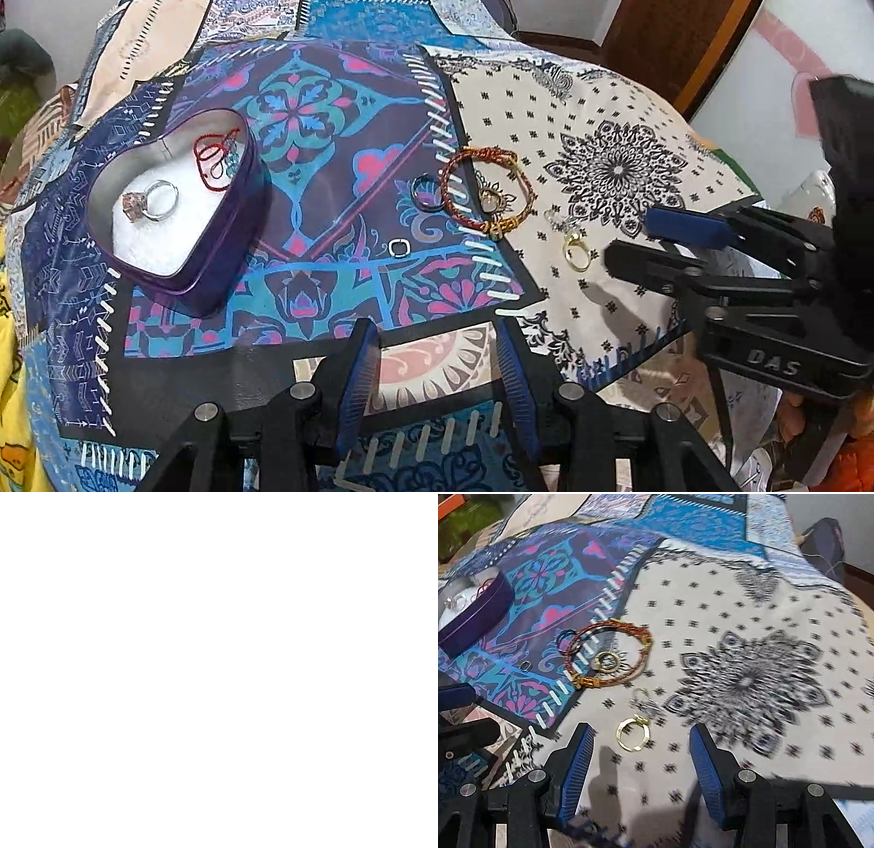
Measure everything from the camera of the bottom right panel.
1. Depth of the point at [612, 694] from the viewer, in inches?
Close to 6.1 inches.
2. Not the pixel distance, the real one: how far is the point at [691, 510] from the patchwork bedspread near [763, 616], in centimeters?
It's about 40.1 centimeters.
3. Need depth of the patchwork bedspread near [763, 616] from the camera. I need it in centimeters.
Depth: 17.8 centimeters.
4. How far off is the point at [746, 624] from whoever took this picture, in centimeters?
Maybe 17.9 centimeters.
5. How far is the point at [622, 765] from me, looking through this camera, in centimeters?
It's about 12.9 centimeters away.
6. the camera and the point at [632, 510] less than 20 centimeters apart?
No.
